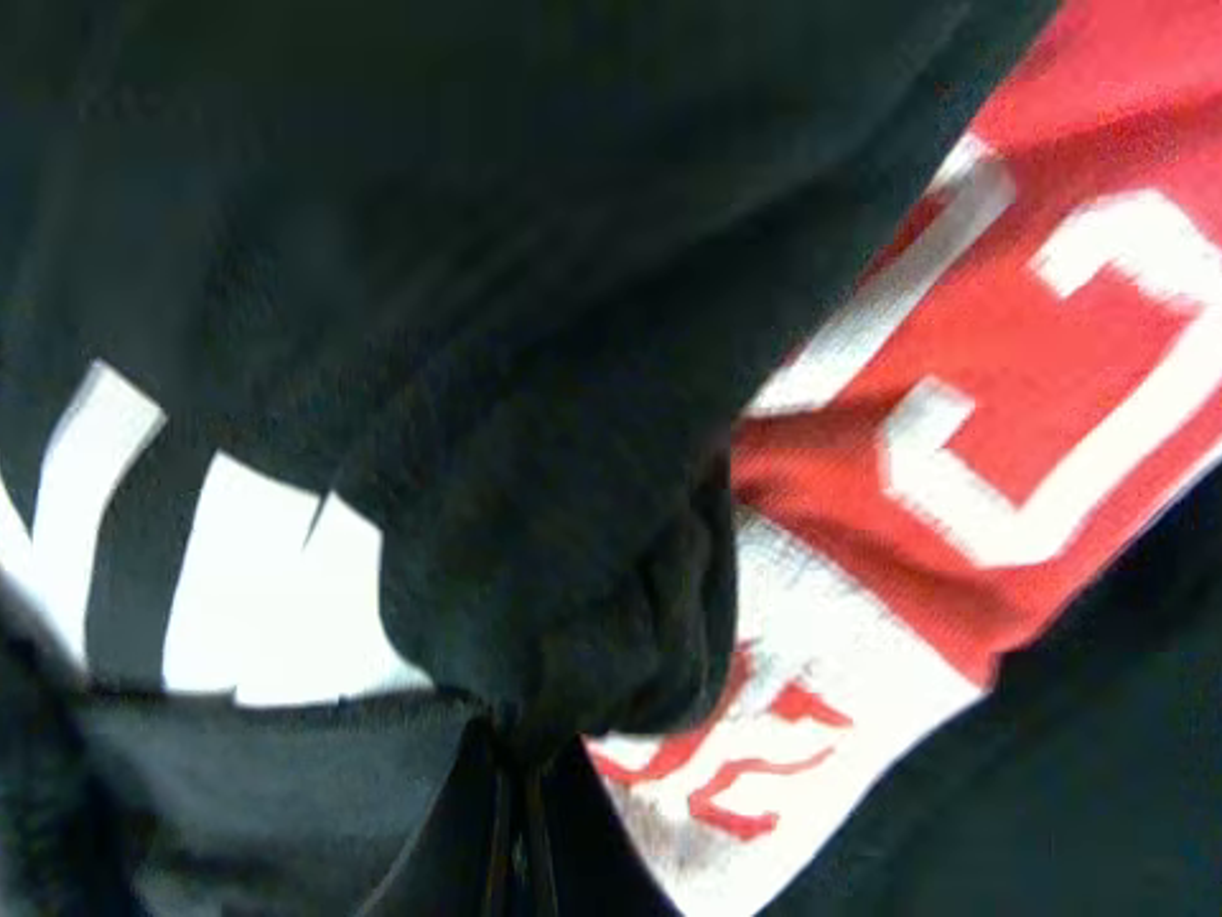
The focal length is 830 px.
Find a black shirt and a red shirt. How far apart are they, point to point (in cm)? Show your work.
Black shirt: pixel (350, 255), depth ≈ 10.9 cm
Red shirt: pixel (1034, 383), depth ≈ 10.6 cm
Offset across the image ≈ 9.1 cm
Depth offset = 10.9 − 10.6 = 0.3 cm
Distance = √(offset across the image² + depth offset²) = √(9.1² + 0.3²) = 9.1 cm
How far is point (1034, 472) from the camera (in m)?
0.107
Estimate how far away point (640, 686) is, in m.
0.101
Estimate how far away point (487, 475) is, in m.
0.106
